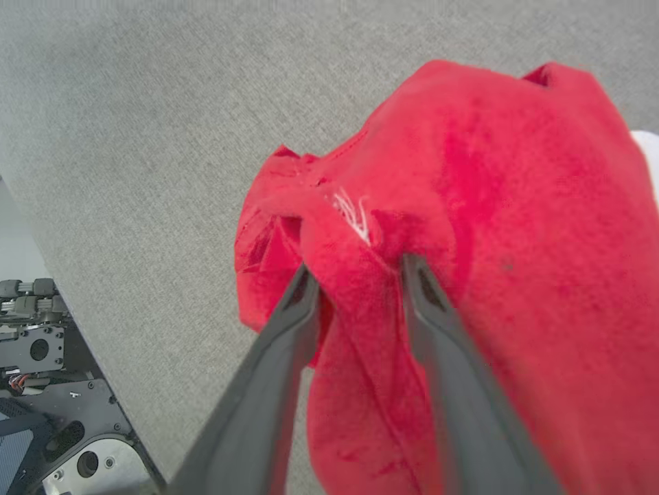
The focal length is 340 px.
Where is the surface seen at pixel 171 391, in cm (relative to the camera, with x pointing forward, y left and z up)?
(18.3, 8.4, -7.6)

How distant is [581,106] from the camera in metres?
0.10

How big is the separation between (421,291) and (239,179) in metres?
0.14

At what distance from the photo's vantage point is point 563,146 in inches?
3.64

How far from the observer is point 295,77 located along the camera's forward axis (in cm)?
19.3

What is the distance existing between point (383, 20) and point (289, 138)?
0.09m

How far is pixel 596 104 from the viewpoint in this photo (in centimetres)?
10.3

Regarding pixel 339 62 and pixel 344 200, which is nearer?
pixel 344 200

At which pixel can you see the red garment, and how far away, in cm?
(538,240), 9.1 cm

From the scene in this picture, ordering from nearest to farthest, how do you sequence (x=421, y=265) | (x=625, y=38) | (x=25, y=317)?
1. (x=421, y=265)
2. (x=625, y=38)
3. (x=25, y=317)

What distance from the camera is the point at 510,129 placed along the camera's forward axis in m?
0.10

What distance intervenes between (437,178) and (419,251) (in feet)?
0.08

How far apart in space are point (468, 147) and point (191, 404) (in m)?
0.18

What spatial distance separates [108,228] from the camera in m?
0.21

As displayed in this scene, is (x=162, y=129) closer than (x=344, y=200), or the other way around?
(x=344, y=200)

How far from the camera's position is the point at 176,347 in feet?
0.61

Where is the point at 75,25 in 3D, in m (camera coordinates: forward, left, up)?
(0.237, 0.179, 0.157)

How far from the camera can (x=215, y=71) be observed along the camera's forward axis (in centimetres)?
20.3
